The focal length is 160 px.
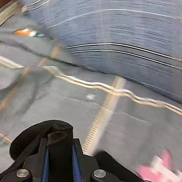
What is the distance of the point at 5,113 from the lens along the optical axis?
0.324 metres

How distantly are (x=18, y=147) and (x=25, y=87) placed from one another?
0.767 feet

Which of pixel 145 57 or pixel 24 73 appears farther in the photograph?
pixel 24 73

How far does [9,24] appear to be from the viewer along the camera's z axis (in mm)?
412

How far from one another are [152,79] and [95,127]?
0.152 m

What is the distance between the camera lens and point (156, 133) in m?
0.250

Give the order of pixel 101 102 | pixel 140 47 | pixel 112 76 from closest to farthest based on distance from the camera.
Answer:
1. pixel 140 47
2. pixel 101 102
3. pixel 112 76

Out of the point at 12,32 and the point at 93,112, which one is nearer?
the point at 93,112

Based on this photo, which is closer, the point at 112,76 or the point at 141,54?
the point at 141,54

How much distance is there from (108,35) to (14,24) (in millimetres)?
296

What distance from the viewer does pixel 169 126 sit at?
0.254m

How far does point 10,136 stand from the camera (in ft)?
1.021

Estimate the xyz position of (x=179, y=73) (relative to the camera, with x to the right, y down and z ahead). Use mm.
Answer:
(165, -34, 260)

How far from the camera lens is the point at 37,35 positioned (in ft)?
1.281

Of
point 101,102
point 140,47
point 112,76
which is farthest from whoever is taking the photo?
point 112,76

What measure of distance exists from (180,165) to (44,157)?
0.219 metres

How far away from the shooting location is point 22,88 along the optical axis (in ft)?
1.144

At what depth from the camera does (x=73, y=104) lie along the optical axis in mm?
338

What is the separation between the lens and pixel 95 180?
0.237 ft

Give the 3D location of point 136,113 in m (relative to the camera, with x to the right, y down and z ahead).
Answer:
(0.085, 0.040, 0.287)

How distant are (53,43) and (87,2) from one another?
0.500 ft

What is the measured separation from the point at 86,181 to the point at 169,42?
0.837ft

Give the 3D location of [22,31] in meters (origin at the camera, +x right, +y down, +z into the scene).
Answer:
(-0.184, -0.170, 0.388)
